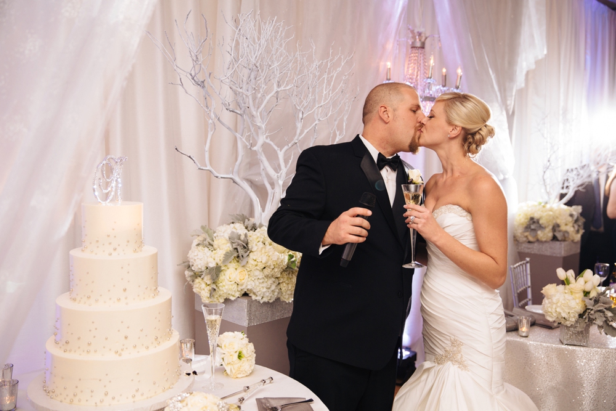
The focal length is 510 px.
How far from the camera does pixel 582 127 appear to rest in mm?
7688

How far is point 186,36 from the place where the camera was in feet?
10.9

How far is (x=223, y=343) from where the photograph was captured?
208 cm

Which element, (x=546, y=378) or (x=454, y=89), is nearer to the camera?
(x=546, y=378)

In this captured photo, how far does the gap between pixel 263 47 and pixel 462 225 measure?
1.52m

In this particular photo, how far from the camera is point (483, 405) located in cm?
233

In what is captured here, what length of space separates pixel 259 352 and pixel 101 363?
4.77 feet

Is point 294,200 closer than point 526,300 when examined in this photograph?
Yes

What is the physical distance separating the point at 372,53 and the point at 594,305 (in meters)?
2.69

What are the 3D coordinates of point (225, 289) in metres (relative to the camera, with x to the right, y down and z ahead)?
(-0.46, 0.48, 2.89)

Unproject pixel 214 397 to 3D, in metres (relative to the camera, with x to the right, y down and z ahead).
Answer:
(-0.28, 0.56, 1.51)

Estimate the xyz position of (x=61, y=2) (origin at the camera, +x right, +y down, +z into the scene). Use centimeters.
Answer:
(-117, -97, 245)

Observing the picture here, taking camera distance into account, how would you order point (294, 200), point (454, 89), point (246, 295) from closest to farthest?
point (294, 200) < point (246, 295) < point (454, 89)

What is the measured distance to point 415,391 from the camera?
250 cm

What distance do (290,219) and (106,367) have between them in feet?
2.94

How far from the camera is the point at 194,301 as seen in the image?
351 cm

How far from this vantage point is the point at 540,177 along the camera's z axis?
7039 millimetres

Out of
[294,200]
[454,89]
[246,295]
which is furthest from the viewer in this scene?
[454,89]

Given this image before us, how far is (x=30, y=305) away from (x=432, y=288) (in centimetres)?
192

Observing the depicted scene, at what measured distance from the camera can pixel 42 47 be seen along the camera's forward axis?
2379 millimetres

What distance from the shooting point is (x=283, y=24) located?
3.84m

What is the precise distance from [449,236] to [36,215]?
189 centimetres
